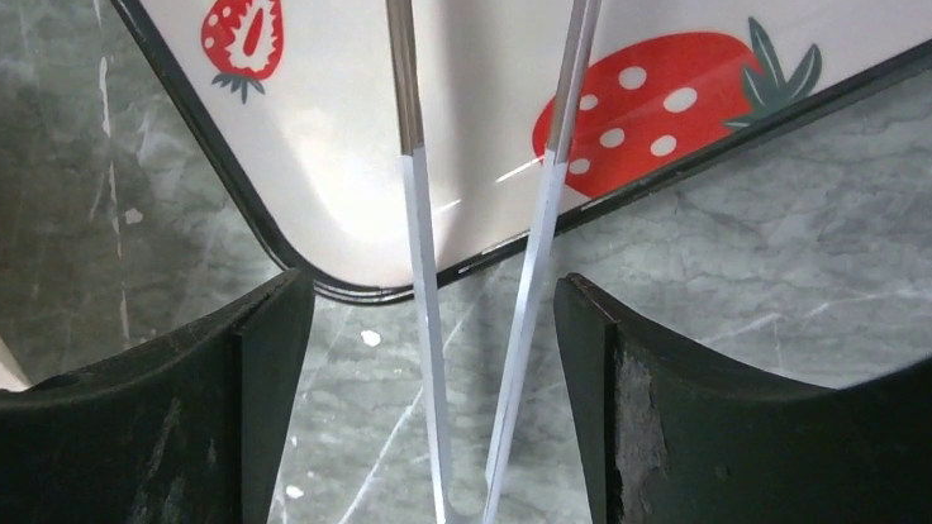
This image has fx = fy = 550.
side offset from the jaws to the strawberry-print tray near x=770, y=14: right by 9 cm
end effector approach distance the strawberry-print tray: 6 cm
